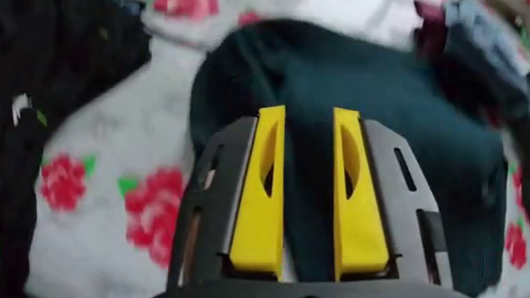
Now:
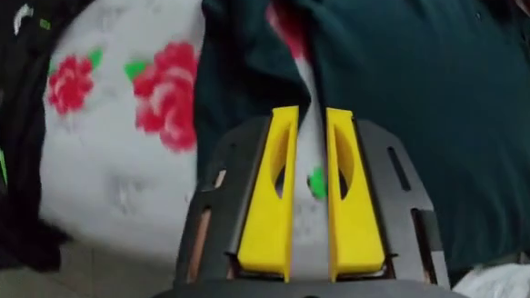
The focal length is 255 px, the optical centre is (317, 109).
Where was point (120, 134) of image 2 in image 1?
[111, 242]
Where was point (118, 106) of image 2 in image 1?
[110, 217]
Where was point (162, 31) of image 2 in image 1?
[154, 152]
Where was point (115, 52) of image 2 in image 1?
[109, 163]
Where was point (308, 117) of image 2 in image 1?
hidden
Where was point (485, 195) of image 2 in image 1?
out of view
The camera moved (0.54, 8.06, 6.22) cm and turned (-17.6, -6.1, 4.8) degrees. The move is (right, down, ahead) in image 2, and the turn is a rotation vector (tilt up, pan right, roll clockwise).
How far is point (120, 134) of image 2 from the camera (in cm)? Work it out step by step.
Match in image 1: (111, 242)
Lens distortion: too large to triangulate
Depth by eye ≈ 24.8 cm
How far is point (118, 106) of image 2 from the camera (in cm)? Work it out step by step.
Match in image 1: (110, 217)
Lens distortion: too large to triangulate
Depth by eye ≈ 25.6 cm
